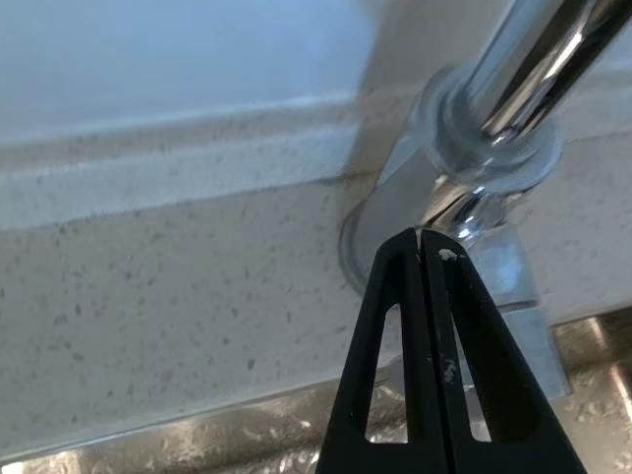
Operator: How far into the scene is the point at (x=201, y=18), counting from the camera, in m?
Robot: 0.236 meters
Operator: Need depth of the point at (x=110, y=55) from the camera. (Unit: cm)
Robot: 24.3 centimeters
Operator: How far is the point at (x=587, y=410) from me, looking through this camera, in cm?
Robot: 48.0 centimeters
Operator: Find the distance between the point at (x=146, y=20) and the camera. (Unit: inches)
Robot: 9.1 inches
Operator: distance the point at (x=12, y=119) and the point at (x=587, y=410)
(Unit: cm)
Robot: 43.7 centimeters
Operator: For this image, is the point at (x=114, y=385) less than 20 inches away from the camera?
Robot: yes
